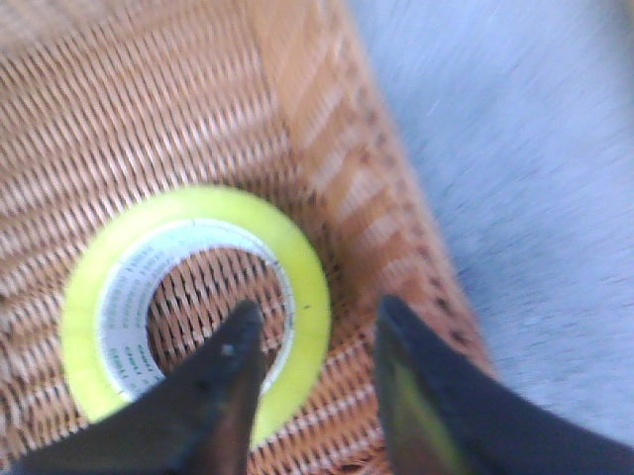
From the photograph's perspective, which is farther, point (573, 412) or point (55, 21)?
point (55, 21)

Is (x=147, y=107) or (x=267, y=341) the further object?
(x=147, y=107)

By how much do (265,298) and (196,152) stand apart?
0.291 feet

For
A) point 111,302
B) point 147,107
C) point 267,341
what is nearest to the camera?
point 111,302

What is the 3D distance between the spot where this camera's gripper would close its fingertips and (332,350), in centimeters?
13.9

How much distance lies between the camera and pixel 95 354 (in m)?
0.201

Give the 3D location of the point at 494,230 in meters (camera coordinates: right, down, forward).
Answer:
(0.099, 0.007, 0.274)

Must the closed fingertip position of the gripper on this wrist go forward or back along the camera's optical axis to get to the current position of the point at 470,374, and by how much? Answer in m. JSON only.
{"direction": "back", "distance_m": 0.039}

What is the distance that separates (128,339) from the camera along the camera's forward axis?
0.685 feet

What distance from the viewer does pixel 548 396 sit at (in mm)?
256

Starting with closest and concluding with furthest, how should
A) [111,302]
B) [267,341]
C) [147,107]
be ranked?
[111,302], [267,341], [147,107]

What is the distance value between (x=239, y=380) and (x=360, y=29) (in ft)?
0.862

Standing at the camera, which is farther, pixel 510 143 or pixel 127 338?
pixel 510 143

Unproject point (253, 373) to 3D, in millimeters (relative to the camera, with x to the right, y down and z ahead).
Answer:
(-12, 30, 94)

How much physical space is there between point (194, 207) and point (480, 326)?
163 mm

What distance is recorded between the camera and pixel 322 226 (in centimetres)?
26.2

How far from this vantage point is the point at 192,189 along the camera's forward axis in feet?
0.700

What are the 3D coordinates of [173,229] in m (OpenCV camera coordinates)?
(-0.062, 0.005, 0.212)

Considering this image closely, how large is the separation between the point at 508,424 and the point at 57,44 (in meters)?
0.306

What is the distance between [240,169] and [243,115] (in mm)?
31

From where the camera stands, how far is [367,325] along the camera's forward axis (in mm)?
249

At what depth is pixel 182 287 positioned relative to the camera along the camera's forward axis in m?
0.255

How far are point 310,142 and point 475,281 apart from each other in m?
0.118

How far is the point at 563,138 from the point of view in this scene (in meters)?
0.283

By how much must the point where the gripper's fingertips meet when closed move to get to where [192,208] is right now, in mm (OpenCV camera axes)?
(-54, -37, 95)

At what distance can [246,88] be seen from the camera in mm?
276

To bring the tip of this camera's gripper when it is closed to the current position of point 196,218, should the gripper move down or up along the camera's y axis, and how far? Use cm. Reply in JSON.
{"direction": "up", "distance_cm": 3.3}
